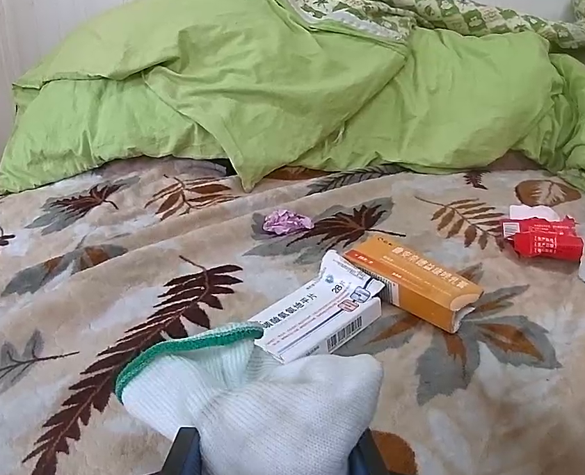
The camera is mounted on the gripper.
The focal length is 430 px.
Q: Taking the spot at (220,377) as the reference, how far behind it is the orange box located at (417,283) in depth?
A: About 15.8 centimetres
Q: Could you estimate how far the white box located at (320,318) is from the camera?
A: About 27.3 centimetres
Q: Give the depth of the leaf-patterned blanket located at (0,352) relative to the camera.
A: About 25.8 centimetres
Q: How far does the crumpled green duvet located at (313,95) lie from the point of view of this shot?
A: About 56.3 centimetres
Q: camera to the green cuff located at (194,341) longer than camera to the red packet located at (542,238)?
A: No
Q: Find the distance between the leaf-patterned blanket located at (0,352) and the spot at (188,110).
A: About 39.6 centimetres
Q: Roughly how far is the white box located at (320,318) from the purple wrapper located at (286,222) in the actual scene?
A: About 15.9 centimetres
